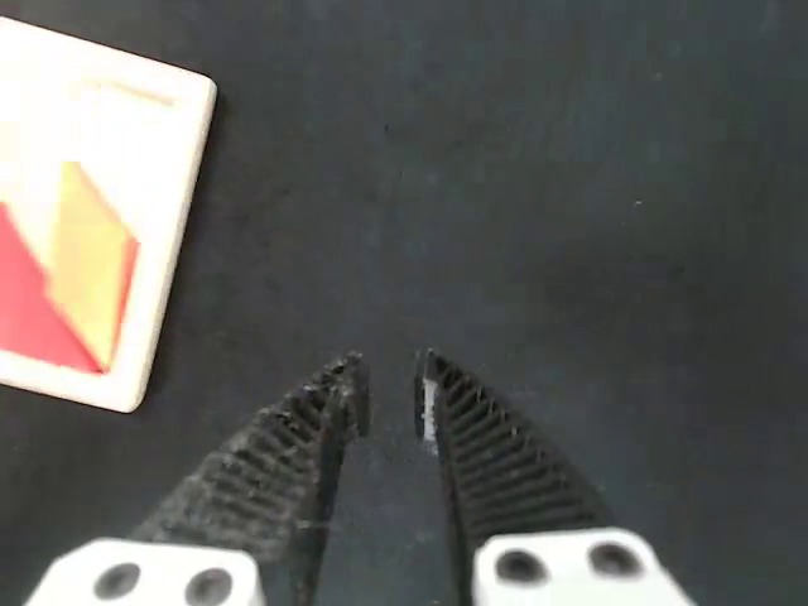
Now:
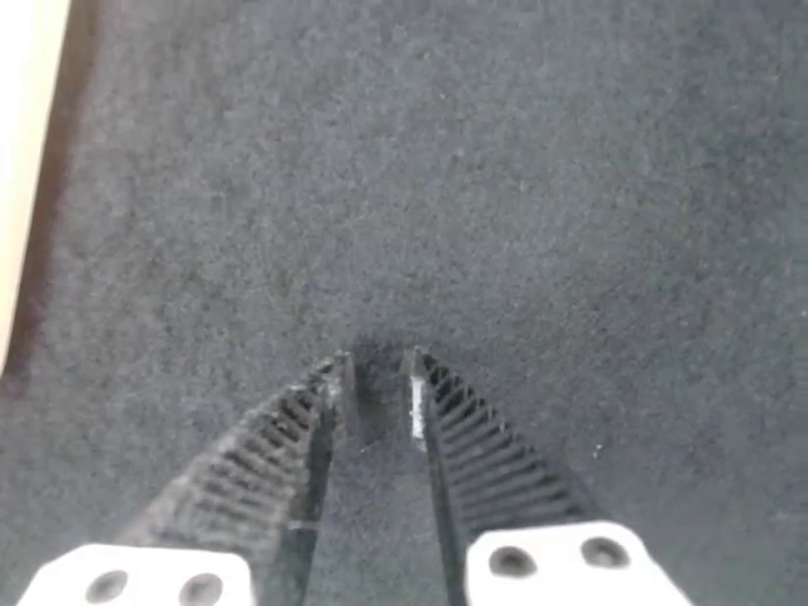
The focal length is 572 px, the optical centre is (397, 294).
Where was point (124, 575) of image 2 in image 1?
on the gripper
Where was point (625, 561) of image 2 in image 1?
on the gripper
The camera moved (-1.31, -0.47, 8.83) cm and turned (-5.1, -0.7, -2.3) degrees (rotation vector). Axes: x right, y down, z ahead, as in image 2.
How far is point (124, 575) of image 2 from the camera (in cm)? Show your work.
Same point in image 1: it moves with the camera, so can't triangulate
Depth by eye ≈ 7.0 cm
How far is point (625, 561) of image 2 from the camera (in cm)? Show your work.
Same point in image 1: it moves with the camera, so can't triangulate
Depth by eye ≈ 7.5 cm
